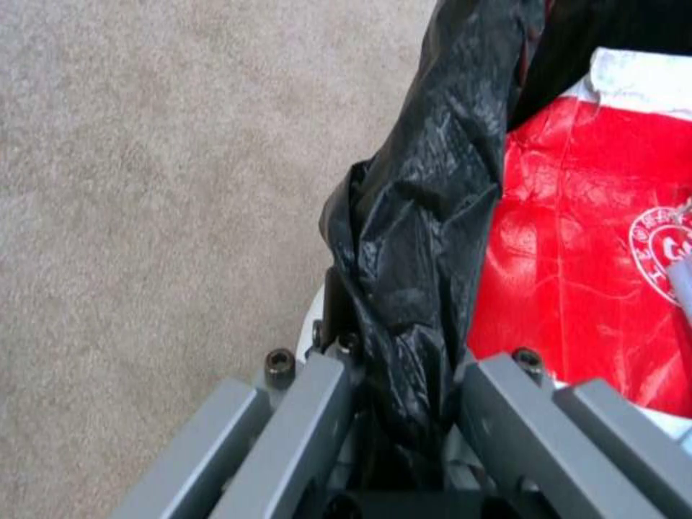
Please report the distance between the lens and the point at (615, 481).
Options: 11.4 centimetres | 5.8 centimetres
5.8 centimetres
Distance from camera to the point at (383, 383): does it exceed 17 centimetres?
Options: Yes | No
No
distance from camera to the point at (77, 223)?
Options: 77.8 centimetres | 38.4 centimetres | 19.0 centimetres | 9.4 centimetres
38.4 centimetres
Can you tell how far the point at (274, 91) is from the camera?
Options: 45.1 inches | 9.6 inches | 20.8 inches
20.8 inches
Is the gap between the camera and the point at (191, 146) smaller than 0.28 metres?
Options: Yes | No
No
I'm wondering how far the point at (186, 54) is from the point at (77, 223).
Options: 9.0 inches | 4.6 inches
9.0 inches
